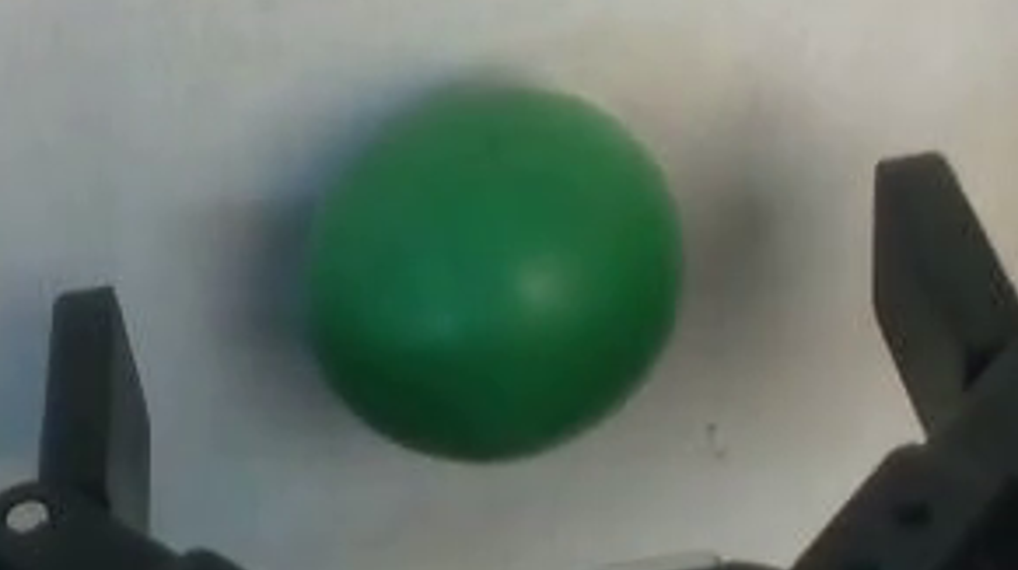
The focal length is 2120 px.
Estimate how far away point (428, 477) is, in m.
0.29
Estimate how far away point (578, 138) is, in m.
0.23
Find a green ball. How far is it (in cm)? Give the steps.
Pixel: (495, 267)
Edge pixels: (299, 271), (680, 271)
Size in the image = 680 − 299 = 381 px
Actual size ≈ 4.3 cm
Distance from the camera = focal length × actual size ÷ size in the image = 2120 × 4.3 ÷ 381 = 23.9 cm
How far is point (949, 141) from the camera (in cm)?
26.6
